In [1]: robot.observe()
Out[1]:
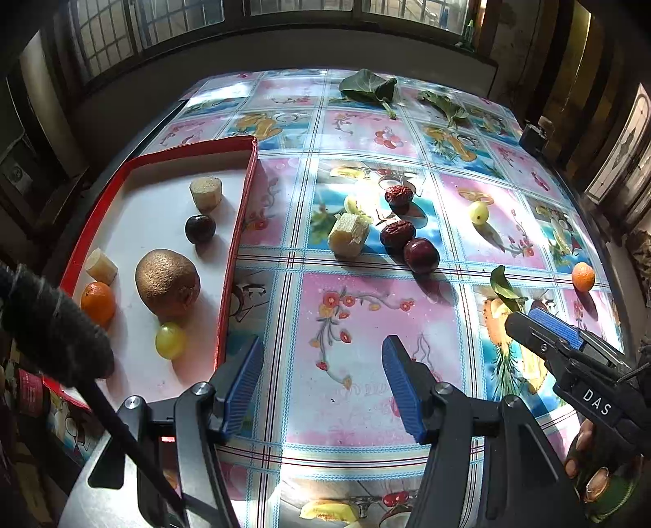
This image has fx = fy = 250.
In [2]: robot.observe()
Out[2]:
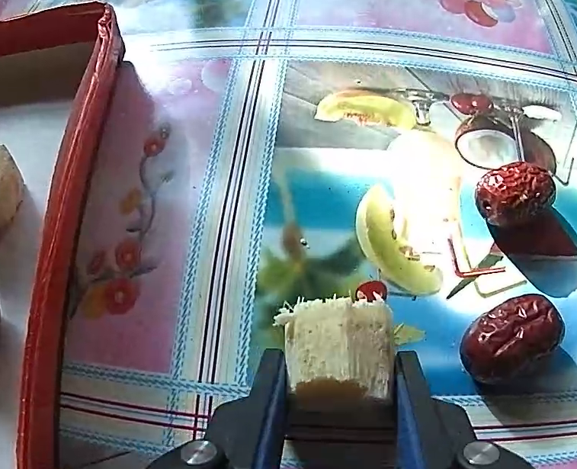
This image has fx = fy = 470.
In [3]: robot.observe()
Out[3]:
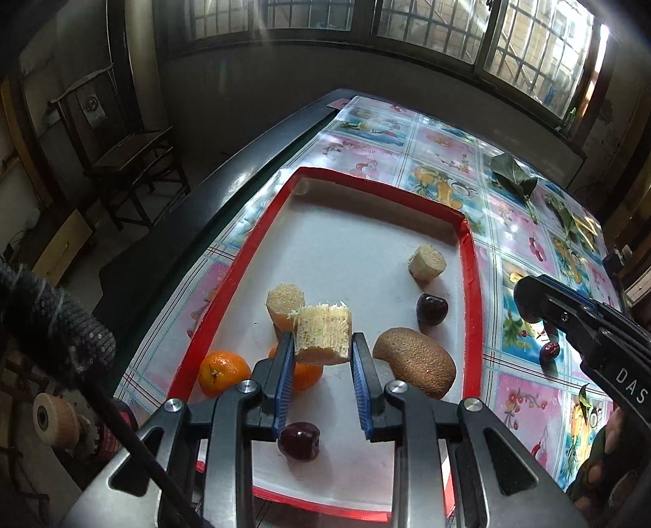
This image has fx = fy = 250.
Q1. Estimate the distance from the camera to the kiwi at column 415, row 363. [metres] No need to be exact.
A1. Roughly 0.14 metres

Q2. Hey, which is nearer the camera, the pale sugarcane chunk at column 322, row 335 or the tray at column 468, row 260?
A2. The pale sugarcane chunk

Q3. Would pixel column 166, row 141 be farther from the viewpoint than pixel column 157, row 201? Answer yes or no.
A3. No

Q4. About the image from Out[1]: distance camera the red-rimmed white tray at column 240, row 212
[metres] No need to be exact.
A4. Roughly 0.19 metres

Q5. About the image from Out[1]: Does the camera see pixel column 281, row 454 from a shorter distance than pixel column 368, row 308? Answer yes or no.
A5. Yes

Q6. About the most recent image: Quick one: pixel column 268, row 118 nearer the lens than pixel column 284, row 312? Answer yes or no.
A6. No

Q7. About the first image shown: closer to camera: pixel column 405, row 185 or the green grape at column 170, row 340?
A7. The green grape at column 170, row 340

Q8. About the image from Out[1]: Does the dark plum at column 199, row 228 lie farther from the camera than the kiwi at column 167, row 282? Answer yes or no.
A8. Yes

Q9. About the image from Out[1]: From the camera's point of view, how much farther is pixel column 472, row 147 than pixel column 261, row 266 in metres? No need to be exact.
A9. Roughly 0.11 metres

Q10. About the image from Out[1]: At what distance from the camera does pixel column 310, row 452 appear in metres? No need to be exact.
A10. Roughly 0.13 metres

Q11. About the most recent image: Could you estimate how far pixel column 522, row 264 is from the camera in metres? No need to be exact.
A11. Roughly 0.26 metres

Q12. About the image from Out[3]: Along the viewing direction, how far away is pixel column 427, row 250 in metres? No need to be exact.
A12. Roughly 0.22 metres

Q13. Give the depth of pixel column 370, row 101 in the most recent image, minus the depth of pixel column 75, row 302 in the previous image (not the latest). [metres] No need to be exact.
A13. 0.33 metres

